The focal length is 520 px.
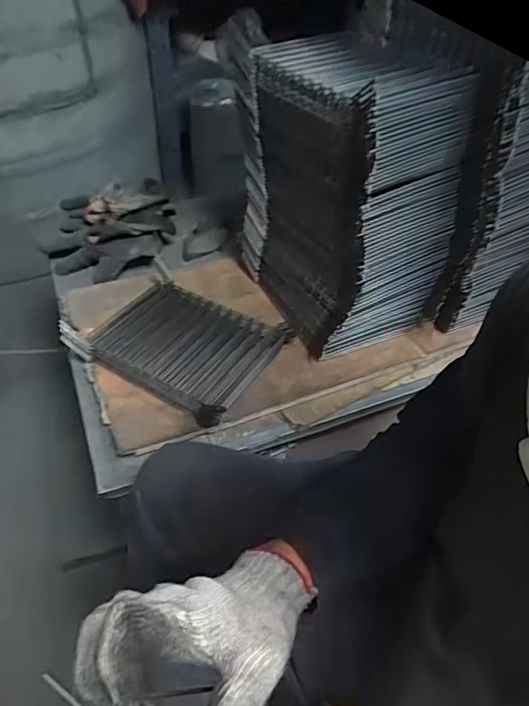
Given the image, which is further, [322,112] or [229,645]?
[322,112]

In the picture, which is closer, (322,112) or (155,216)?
(322,112)

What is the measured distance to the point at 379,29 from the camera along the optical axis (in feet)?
2.615

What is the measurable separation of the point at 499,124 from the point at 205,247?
0.569 m

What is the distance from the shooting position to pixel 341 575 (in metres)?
0.423

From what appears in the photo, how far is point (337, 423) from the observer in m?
0.780

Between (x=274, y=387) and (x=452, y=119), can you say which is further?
(x=274, y=387)

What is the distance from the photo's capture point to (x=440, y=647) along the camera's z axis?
0.343 m

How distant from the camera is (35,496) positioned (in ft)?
3.941

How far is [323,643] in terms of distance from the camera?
519 mm

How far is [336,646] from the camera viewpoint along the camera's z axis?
19.89 inches

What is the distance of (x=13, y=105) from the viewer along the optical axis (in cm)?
139.6

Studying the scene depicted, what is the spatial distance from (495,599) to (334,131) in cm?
55.6

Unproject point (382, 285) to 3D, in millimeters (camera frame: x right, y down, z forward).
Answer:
(176, -101, 780)

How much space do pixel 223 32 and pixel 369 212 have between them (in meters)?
1.973

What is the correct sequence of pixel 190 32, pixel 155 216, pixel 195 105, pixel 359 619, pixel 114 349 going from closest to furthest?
pixel 359 619, pixel 114 349, pixel 155 216, pixel 195 105, pixel 190 32

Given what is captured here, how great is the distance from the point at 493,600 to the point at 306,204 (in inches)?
23.65

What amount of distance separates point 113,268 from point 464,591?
31.65 inches

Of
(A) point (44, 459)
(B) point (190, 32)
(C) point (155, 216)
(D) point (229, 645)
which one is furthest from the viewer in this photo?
(B) point (190, 32)

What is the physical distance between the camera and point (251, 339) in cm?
83.6

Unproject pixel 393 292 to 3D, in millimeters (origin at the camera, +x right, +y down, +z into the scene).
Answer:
(199, -94, 805)

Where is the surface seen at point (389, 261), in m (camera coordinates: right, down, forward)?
(0.182, -0.134, 0.762)

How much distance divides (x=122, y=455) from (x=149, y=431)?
1.86 inches
